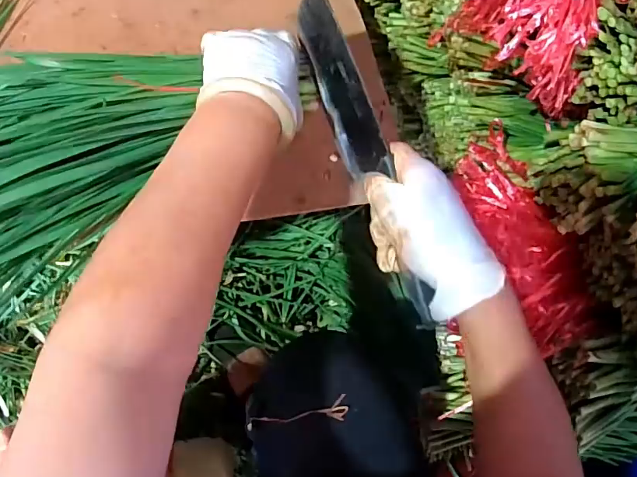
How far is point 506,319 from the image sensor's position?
0.964ft

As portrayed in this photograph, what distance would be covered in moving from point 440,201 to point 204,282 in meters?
0.164

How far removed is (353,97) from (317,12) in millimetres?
82

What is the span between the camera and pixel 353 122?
383 millimetres

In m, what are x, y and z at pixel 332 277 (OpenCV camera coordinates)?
(0.022, 0.058, 0.708)

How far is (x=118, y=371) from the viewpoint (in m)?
0.198

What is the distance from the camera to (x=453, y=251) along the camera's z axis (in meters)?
0.307

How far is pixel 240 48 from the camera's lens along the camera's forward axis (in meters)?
0.360

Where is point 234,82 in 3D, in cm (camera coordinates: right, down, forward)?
(-5.7, -11.1, 32.4)

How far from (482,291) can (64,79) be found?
0.348 metres

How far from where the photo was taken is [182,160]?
277mm

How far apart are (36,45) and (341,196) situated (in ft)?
1.160

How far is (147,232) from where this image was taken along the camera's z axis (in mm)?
243

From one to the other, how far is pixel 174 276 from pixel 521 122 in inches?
16.72

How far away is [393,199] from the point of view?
0.325 metres

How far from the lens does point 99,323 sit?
204mm

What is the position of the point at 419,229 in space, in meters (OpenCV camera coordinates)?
(0.068, -0.005, 0.314)
